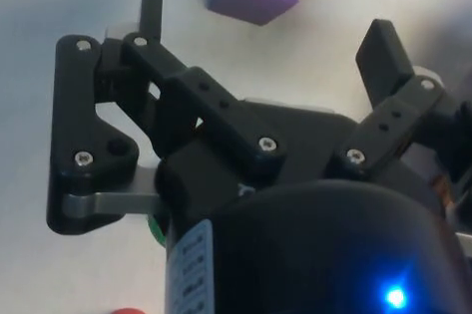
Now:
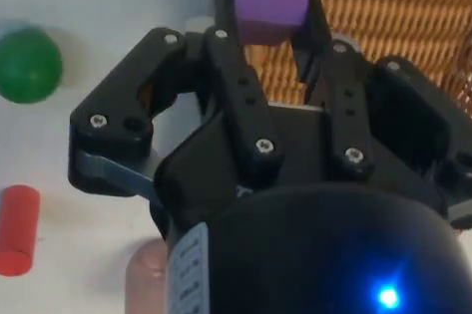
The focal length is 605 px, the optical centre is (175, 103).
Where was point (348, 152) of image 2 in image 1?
moved
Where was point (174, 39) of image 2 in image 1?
moved
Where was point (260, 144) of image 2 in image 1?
moved
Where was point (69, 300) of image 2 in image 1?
out of view
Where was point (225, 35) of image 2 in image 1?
moved
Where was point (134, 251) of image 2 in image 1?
out of view
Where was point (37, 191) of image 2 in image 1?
out of view
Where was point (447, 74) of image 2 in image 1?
out of view
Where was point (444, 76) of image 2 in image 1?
out of view
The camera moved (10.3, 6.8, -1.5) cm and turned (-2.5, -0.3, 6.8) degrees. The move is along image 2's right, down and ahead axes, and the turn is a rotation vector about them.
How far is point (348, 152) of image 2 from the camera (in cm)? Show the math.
Same point in image 1: it moved, so can't triangulate
Estimated depth: about 13.9 cm
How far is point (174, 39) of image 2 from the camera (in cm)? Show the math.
Same point in image 1: it moved, so can't triangulate
Estimated depth: about 19.0 cm
